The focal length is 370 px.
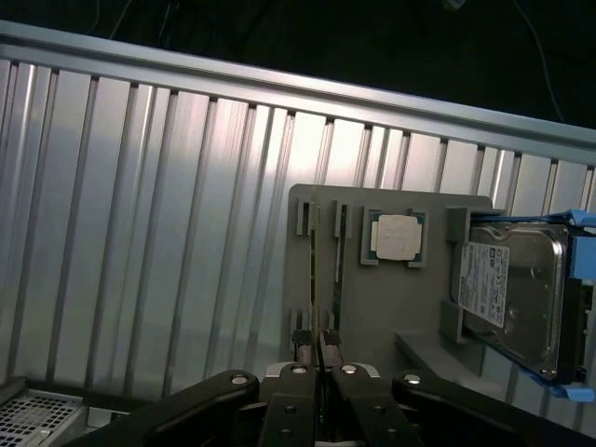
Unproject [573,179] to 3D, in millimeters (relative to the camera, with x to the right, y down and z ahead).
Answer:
(292, -52, 383)

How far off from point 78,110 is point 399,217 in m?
0.337

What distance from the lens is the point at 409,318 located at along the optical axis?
369mm

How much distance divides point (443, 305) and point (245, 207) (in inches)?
8.74

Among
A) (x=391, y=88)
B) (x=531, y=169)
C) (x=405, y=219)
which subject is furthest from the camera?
(x=391, y=88)

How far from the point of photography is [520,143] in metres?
0.379

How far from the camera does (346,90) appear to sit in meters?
0.370

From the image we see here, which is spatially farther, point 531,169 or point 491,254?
point 531,169

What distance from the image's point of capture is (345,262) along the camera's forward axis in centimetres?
34.6

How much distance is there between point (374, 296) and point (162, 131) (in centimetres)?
27.0

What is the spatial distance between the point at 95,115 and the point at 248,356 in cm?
28.8

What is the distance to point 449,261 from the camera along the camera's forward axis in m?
0.369

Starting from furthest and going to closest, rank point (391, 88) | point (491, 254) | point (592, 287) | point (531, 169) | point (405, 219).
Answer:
1. point (391, 88)
2. point (531, 169)
3. point (405, 219)
4. point (491, 254)
5. point (592, 287)

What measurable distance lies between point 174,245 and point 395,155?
0.795ft

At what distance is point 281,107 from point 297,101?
0.017 metres

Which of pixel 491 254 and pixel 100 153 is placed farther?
pixel 100 153

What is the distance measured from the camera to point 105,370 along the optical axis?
369 millimetres

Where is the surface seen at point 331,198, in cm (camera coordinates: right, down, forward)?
(3.5, -2.9, 36.6)

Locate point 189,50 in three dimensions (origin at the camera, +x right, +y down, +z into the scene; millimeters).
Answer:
(-348, -574, 1178)

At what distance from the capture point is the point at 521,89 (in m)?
1.199

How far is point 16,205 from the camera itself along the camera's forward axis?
0.365 metres

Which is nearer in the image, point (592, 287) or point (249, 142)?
point (592, 287)

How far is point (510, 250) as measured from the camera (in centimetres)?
27.3
